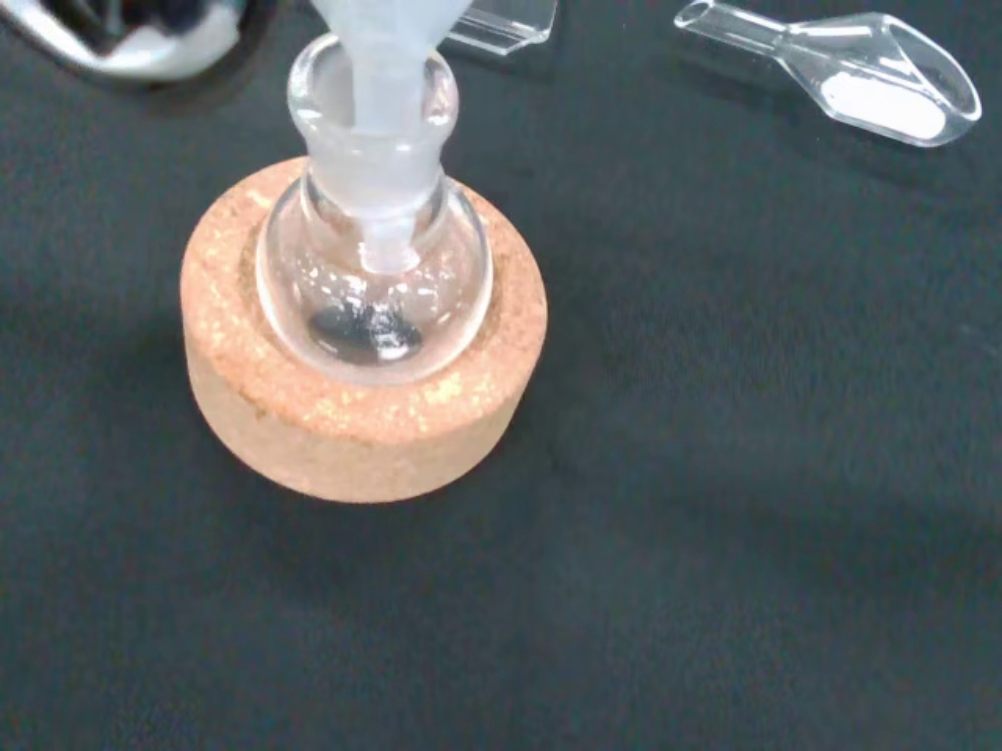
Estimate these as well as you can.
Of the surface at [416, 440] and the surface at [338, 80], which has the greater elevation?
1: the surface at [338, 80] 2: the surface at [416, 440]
1: the surface at [338, 80]
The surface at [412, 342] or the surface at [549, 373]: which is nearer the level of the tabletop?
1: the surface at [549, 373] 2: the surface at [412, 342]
1: the surface at [549, 373]
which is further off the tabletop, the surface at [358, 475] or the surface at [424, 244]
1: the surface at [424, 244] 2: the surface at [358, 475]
1: the surface at [424, 244]
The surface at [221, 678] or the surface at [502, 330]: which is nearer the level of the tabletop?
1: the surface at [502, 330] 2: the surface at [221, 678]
2: the surface at [221, 678]
